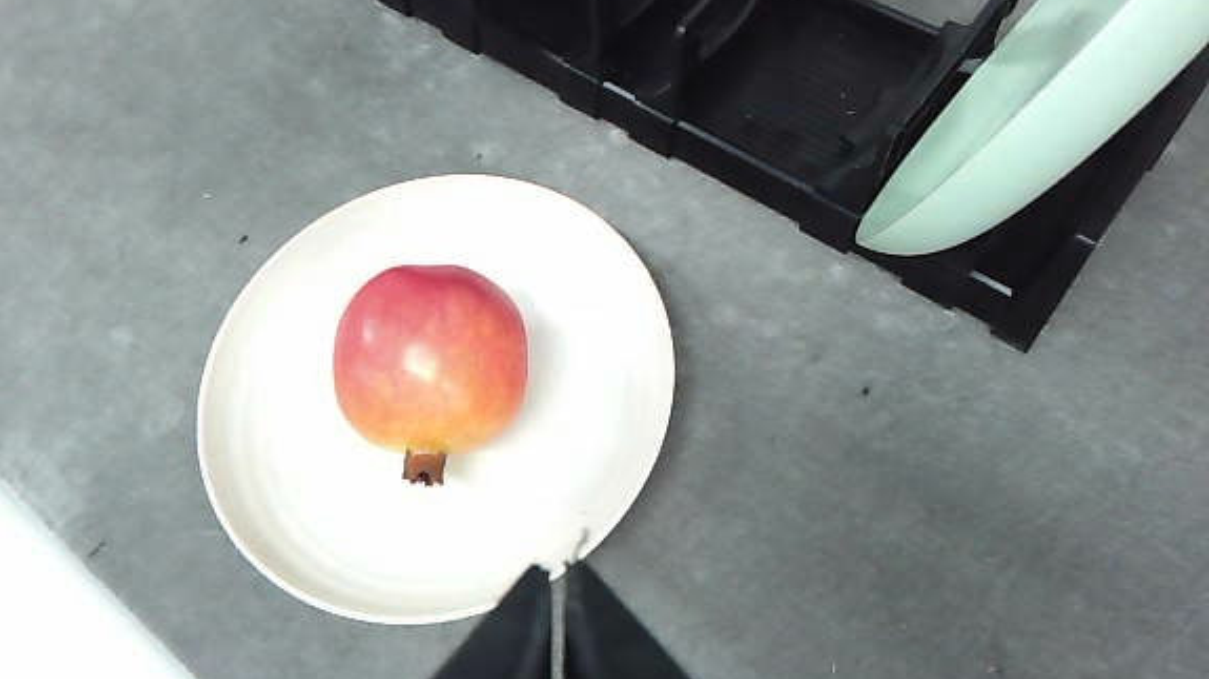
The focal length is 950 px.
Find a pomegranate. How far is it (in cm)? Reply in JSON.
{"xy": [427, 360], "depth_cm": 36.1}
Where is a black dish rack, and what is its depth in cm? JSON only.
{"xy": [768, 76], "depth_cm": 45.7}
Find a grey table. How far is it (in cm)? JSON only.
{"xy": [873, 499], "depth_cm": 37.2}
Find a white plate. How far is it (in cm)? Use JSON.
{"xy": [287, 499], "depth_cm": 39.9}
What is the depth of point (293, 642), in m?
0.382
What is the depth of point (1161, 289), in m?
0.391
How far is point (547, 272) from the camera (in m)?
0.428
